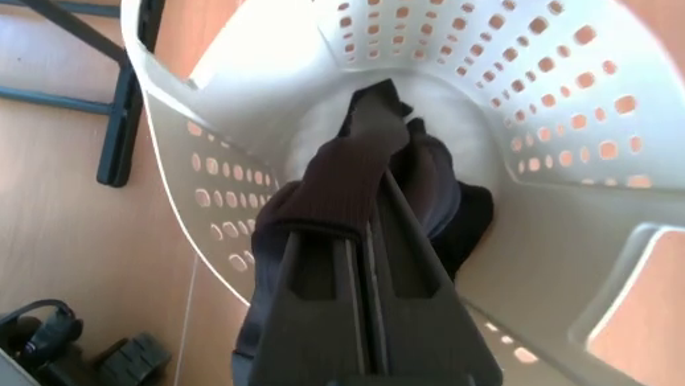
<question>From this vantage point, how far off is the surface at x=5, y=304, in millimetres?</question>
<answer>~680 millimetres</answer>
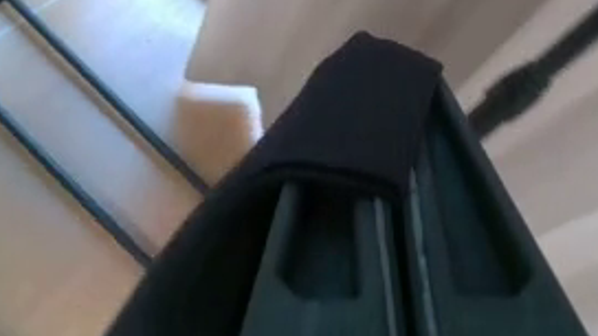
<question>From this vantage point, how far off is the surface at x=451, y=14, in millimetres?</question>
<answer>~926 millimetres</answer>
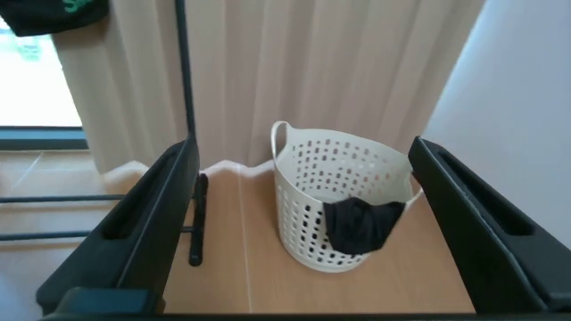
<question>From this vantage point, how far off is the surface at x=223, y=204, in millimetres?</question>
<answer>~1113 millimetres</answer>
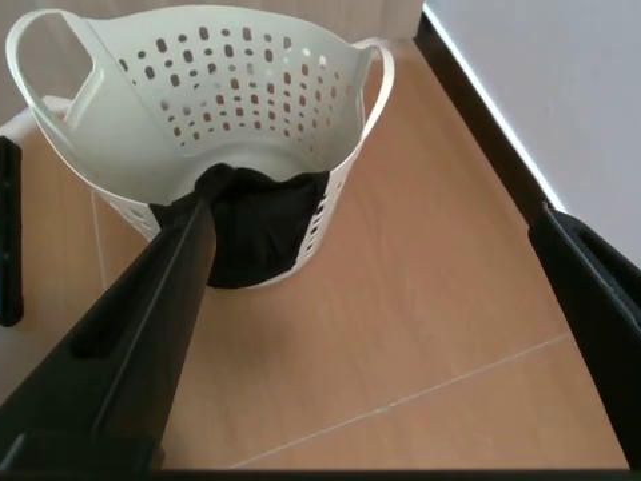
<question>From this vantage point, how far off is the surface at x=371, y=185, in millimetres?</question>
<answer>~897 millimetres</answer>
